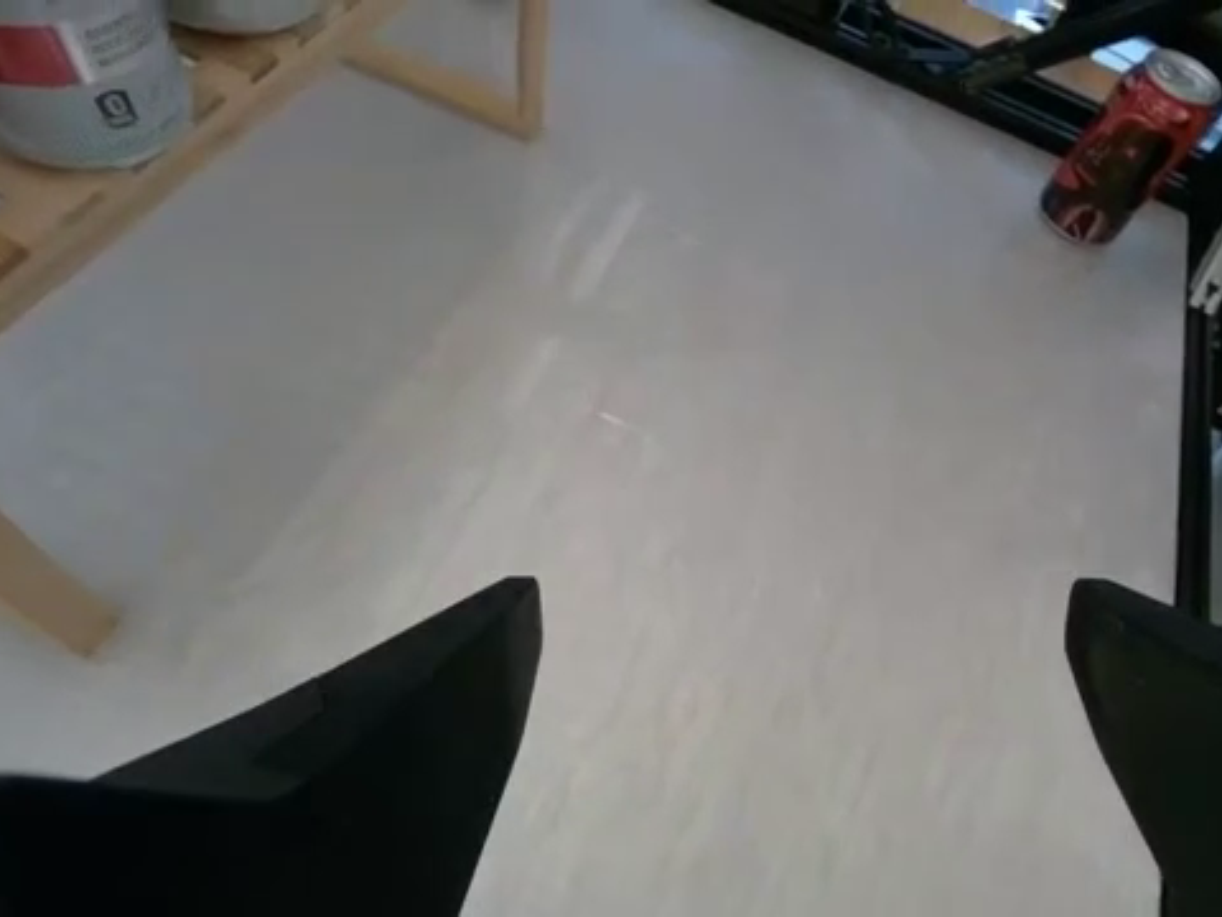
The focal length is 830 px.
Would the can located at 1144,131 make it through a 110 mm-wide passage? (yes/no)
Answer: Yes.
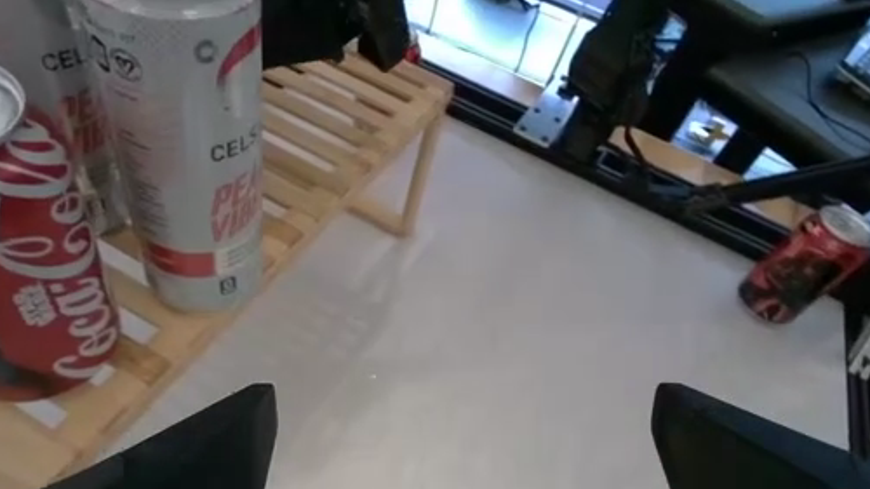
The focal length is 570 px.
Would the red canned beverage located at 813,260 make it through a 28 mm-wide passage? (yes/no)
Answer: No.
